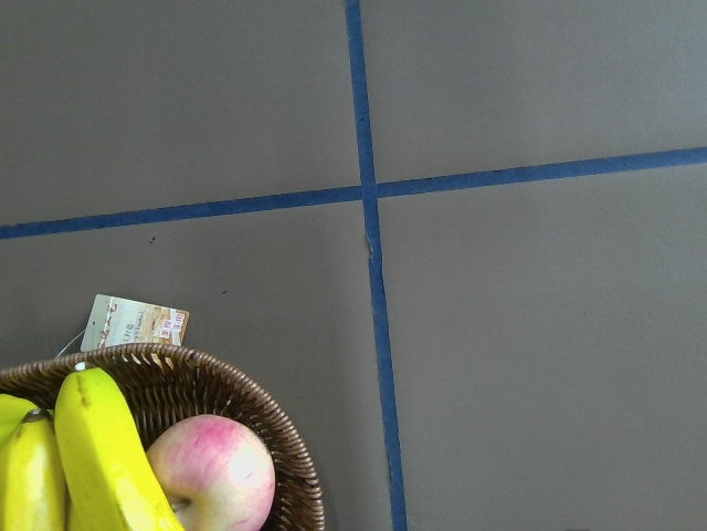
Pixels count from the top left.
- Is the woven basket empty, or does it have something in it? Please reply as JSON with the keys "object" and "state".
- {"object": "woven basket", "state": "has something in it"}
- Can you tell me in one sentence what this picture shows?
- A brown woven basket holding bananas and an apple sits in the lower left corner of a grey surface marked with crossing strips of blue tape.
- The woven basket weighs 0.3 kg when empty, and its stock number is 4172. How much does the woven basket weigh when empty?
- The woven basket weighs 0.3 kg when empty.
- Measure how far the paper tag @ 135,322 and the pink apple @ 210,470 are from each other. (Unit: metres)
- 0.131 m
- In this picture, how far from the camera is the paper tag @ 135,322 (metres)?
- 0.362 m
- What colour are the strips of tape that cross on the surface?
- The strips of tape are blue.
